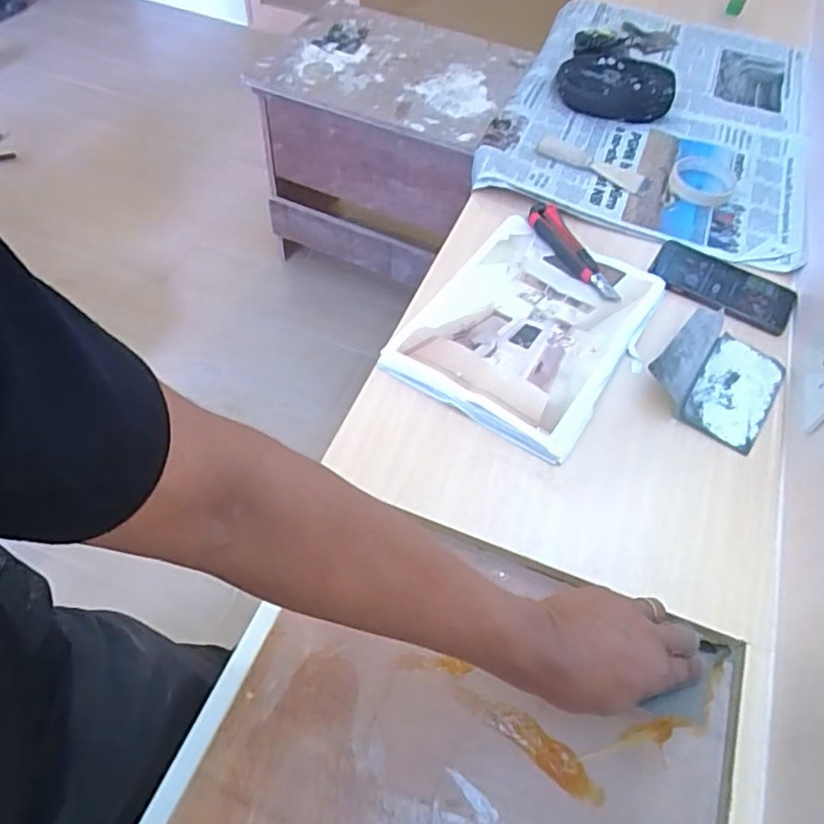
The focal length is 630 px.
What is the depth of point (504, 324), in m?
0.70
